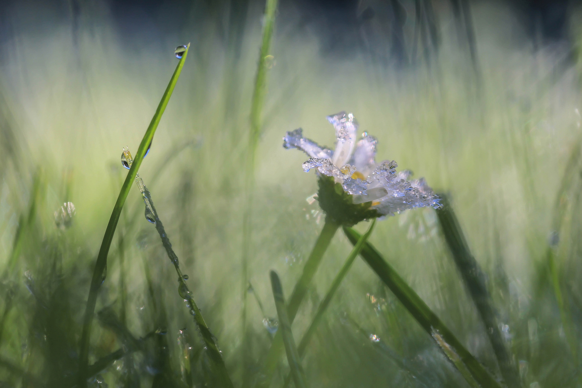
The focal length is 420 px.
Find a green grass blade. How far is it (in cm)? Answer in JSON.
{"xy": [333, 288], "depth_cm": 4.5}
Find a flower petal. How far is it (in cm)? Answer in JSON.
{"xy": [401, 190], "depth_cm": 4.8}
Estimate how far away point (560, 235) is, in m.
0.071
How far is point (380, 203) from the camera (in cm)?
5.2
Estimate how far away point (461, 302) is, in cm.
6.1
